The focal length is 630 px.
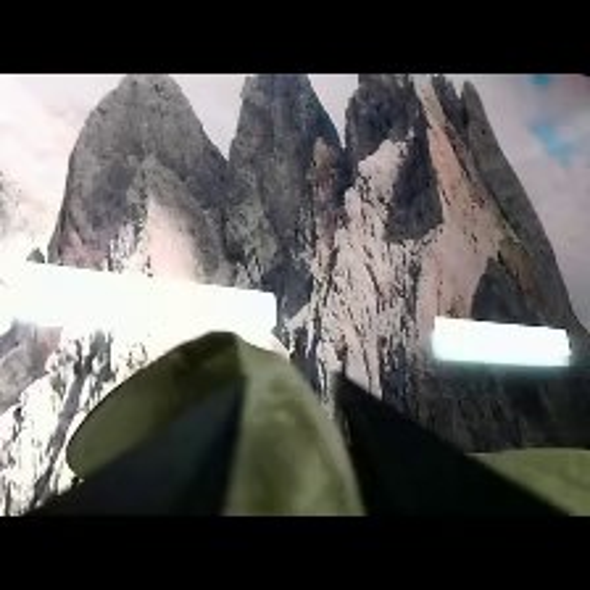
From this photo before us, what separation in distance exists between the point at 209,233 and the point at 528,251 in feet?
1.382

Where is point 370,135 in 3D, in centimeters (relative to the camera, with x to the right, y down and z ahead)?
(10.0, -18.0, 67.2)

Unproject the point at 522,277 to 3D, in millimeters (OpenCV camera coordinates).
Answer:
(291, -32, 745)

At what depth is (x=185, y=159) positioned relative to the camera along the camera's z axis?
54.9 centimetres

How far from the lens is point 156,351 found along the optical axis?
497 millimetres

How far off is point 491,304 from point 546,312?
92 mm

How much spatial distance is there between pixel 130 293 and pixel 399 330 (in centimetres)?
28.2

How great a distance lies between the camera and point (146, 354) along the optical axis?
1.615 feet

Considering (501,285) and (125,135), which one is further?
(501,285)

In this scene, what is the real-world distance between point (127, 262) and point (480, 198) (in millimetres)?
440

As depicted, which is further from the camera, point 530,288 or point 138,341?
point 530,288

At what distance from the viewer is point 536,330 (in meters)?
0.745

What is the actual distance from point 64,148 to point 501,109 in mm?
565

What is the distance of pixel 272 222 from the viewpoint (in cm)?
58.0

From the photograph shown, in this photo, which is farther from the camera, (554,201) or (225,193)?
(554,201)

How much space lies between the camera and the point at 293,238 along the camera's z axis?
23.19 inches

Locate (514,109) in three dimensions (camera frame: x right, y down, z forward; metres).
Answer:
(0.311, -0.254, 0.822)

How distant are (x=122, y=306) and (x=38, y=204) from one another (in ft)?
0.324

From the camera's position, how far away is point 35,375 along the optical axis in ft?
1.468

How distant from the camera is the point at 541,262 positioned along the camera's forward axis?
30.31 inches

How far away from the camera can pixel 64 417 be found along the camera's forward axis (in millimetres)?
450
